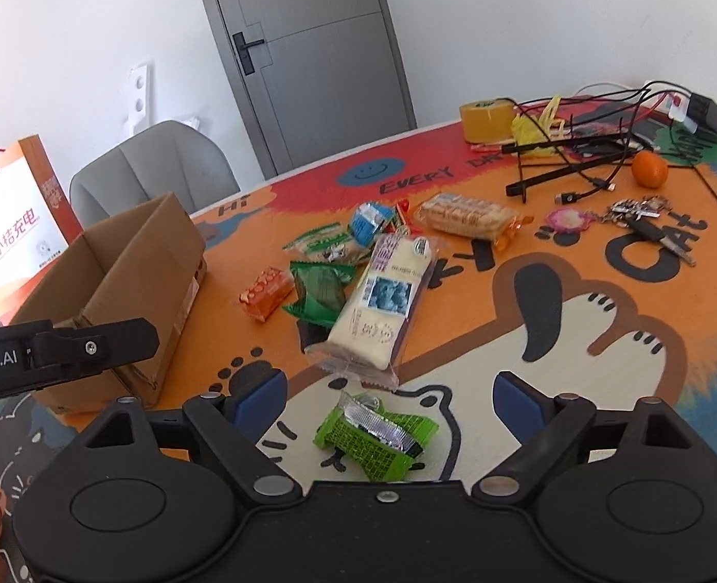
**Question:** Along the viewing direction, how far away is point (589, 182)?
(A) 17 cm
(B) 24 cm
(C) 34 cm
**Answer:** C

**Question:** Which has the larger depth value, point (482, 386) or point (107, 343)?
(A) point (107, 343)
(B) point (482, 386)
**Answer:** B

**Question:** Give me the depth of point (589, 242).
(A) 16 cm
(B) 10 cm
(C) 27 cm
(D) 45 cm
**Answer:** C

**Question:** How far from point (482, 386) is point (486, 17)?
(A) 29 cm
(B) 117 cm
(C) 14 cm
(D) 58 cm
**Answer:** B

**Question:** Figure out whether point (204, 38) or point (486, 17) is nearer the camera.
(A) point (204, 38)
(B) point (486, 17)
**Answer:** B

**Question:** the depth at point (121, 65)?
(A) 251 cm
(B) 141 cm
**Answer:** B

